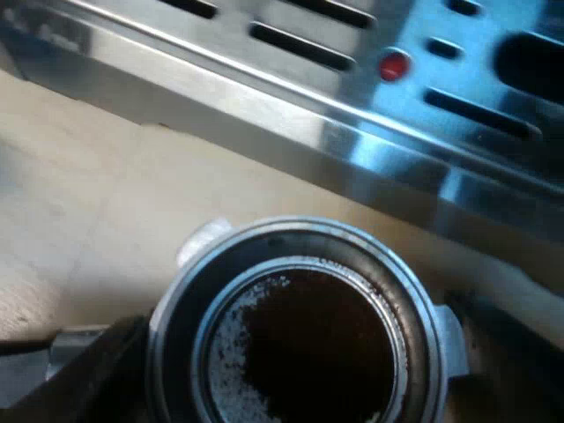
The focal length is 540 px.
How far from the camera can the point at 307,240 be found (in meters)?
0.122

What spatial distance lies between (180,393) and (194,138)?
0.143 meters

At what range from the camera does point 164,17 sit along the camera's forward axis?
18.0cm

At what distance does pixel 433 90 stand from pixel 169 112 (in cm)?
9.4

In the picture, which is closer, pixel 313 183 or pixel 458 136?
pixel 458 136

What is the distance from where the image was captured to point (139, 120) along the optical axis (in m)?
0.222

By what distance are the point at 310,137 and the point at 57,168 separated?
0.124m

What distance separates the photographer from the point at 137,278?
227mm

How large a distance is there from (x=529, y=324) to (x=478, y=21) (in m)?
0.116

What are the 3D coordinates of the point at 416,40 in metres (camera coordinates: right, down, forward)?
(0.040, -0.057, 0.173)

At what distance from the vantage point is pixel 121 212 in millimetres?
231

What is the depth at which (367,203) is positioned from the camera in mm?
206

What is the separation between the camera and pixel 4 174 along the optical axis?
23.8 cm

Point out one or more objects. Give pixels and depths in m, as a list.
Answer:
- round metal basket (291, 232): 0.119 m

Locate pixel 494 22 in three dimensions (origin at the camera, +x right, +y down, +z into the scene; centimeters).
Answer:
(6.5, -6.3, 17.1)

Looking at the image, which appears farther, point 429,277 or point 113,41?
point 429,277

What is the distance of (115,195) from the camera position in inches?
9.15

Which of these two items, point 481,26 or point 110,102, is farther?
point 110,102
